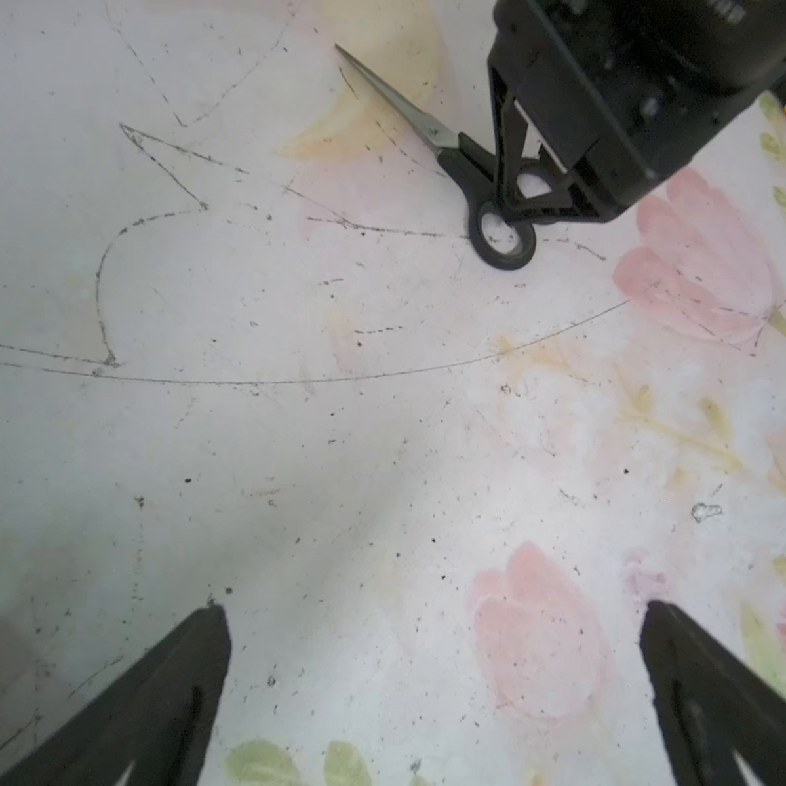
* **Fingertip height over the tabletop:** 3.3 inches
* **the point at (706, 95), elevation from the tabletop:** 4.2 inches
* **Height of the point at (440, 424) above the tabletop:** 0.0 inches
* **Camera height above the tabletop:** 7.3 inches
